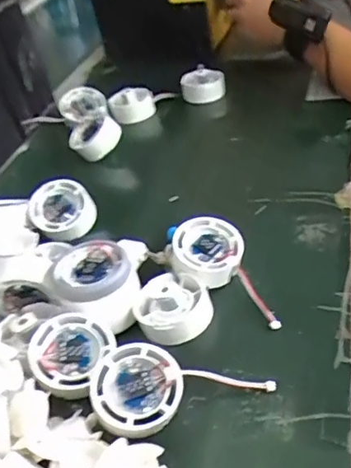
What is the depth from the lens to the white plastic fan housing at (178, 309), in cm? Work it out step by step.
Edges: (132, 309), (214, 309)
True size parallel to the image plane ~ 6.1 cm
Size in the image = 214 - 132 = 82 px
Focal length ~ 520 px
Depth = focal length * true size / size in the image = 520 * 6.1 / 82 = 38.7 cm
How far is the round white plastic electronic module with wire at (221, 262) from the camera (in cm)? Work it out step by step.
Edges: (170, 253), (281, 324)
True size parallel to the image plane ~ 10.1 cm
Size in the image = sqrt((281 - 170)**2 + (324 - 253)**2) = 132 px
Depth = focal length * true size / size in the image = 520 * 10.1 / 132 = 39.8 cm
